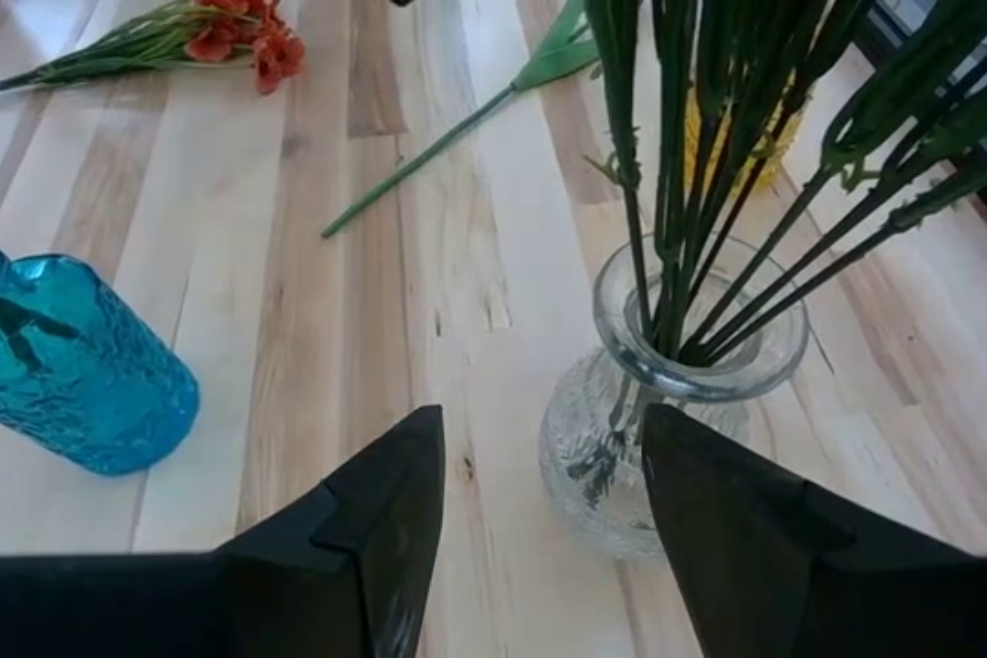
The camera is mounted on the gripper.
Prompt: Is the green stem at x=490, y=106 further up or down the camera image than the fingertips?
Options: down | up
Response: up

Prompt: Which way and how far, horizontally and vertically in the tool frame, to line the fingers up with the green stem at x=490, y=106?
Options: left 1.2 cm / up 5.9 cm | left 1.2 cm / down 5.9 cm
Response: left 1.2 cm / up 5.9 cm

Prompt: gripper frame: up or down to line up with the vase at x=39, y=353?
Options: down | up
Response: down

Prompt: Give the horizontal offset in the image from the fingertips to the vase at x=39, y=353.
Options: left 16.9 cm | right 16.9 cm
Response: left 16.9 cm

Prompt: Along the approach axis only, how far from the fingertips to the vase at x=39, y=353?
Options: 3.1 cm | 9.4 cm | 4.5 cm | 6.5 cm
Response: 9.4 cm

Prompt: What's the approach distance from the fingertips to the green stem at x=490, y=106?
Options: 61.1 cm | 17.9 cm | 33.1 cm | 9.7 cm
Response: 33.1 cm

